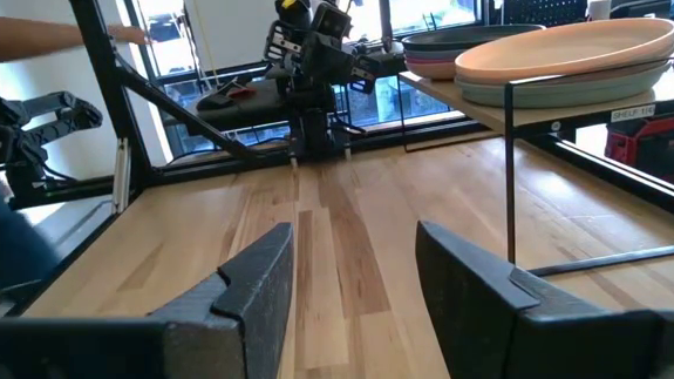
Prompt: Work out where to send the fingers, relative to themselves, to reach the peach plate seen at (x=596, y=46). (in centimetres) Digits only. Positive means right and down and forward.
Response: (28.1, -4.0, 32.7)

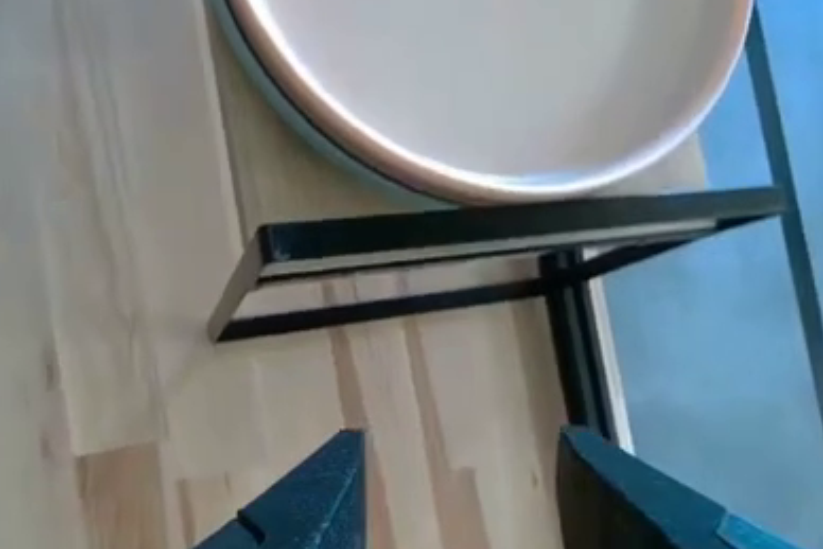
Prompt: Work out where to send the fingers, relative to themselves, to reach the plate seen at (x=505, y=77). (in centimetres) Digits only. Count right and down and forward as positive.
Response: (2.3, -5.7, 15.2)

